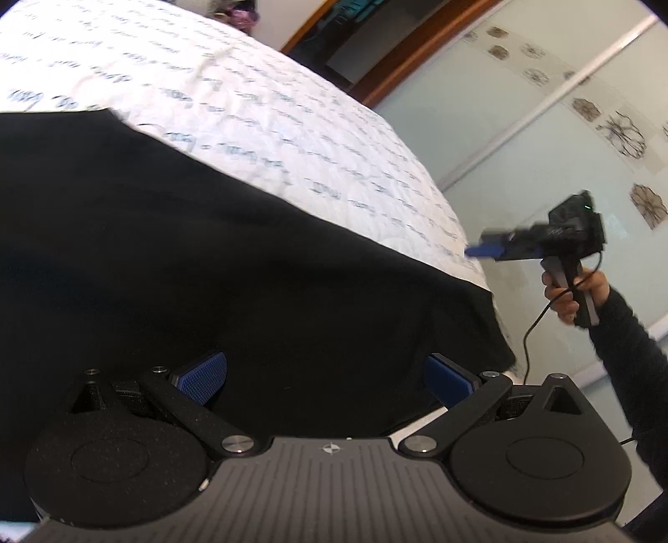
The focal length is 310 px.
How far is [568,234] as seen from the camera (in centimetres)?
30.4

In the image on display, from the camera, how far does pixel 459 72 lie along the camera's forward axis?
108.1cm

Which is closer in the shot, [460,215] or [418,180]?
[418,180]

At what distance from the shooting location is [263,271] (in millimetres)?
182

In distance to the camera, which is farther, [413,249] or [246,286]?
[413,249]

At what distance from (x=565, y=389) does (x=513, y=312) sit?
0.792m

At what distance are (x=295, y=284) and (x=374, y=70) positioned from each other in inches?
112.33

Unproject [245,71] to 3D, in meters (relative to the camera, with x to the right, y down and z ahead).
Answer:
(-0.123, -0.301, 0.365)

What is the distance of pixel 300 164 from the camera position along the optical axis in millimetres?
315

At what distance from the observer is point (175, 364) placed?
0.125m

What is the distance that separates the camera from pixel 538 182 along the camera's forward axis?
0.740m

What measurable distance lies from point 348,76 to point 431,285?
137.46 inches

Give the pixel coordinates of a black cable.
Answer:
[537, 321]

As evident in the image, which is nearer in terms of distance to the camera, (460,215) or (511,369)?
(511,369)

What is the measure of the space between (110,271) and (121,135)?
96 mm

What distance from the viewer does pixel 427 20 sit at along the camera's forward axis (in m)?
1.947

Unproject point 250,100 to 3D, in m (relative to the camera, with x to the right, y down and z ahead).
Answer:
(-0.097, -0.217, 0.322)

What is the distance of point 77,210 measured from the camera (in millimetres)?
110
